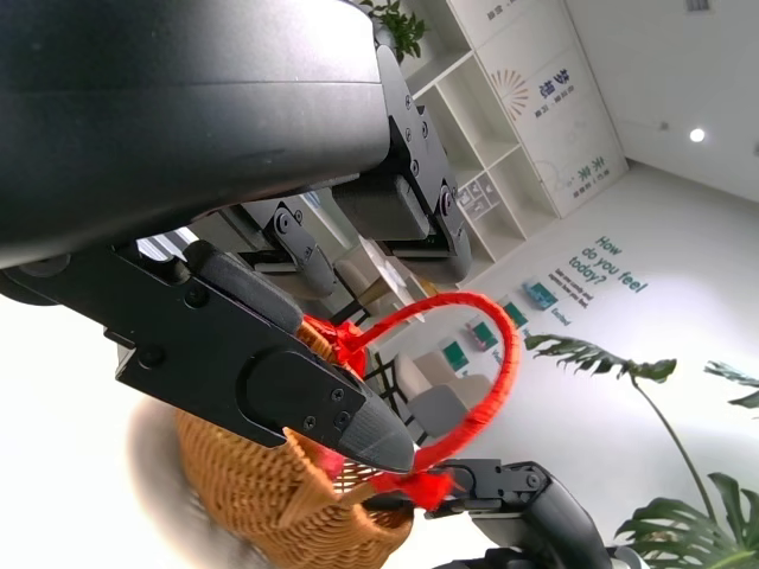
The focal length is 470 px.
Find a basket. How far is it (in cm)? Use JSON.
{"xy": [267, 494], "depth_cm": 23.7}
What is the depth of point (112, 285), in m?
0.078
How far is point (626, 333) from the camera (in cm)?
296.9
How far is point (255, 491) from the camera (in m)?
0.238
